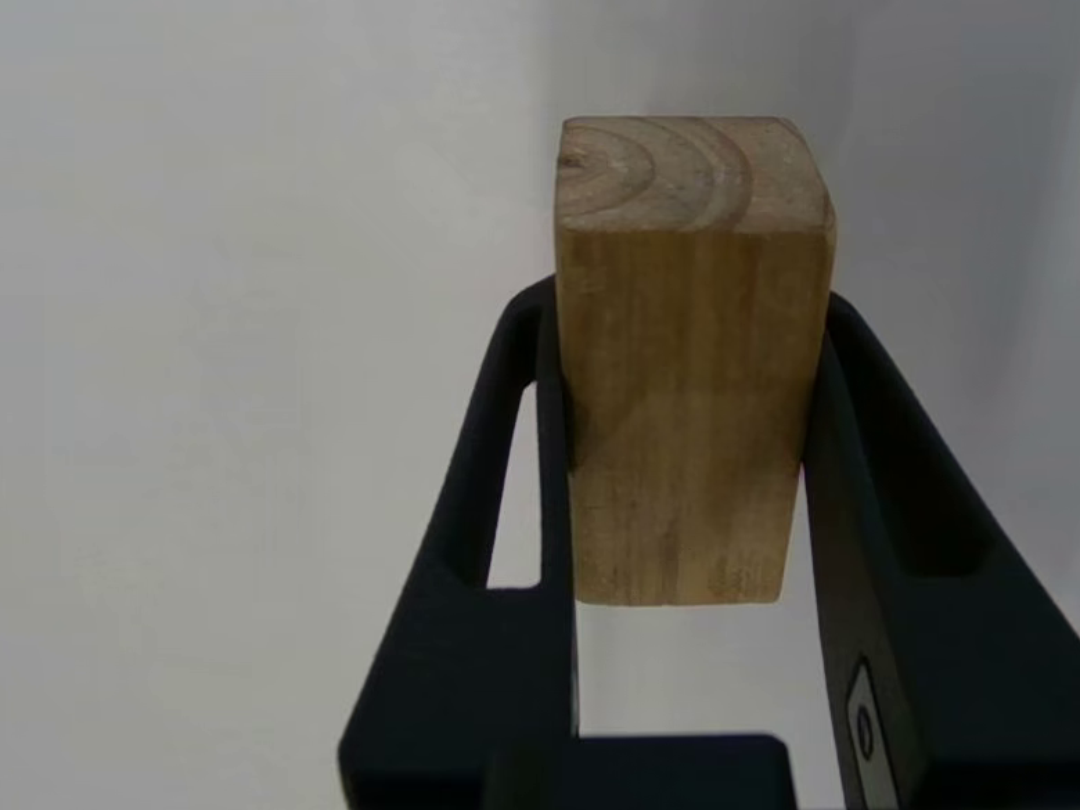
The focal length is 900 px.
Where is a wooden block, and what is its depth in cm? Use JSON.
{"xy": [695, 211], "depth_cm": 9.8}
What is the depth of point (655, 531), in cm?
11.8
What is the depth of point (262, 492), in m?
0.206
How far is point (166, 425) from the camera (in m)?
0.199
